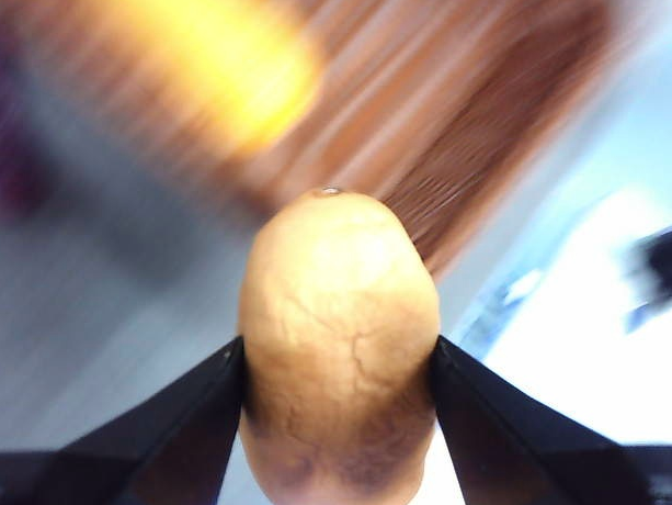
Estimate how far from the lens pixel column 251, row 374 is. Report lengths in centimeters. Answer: The depth is 11.9 cm.
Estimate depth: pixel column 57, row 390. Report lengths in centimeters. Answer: Its depth is about 30.0 cm.
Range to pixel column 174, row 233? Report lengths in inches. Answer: It's roughly 13.6 in from the lens.
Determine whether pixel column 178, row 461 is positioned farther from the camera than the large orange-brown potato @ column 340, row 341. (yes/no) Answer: no
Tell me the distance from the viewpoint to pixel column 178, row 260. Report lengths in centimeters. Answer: Somewhere near 34.2 cm.
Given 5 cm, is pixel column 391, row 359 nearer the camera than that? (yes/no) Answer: no
